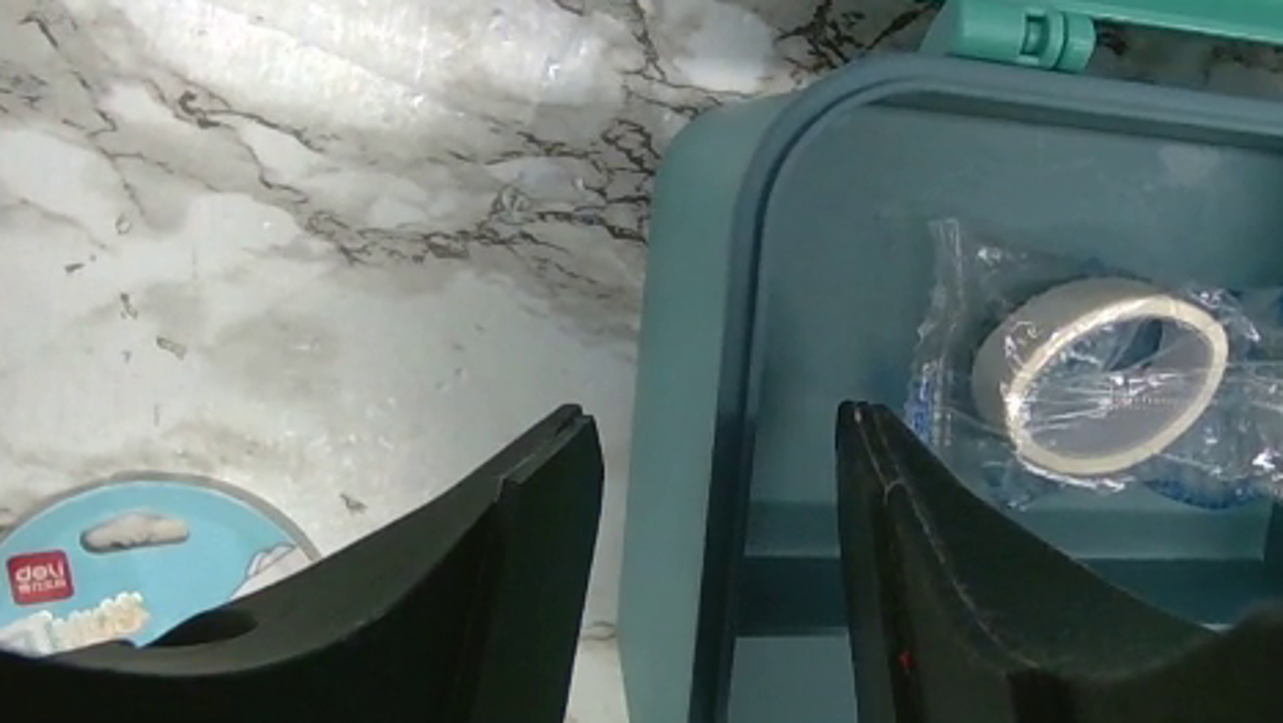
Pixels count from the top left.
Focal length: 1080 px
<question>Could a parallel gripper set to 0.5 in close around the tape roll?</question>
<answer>no</answer>
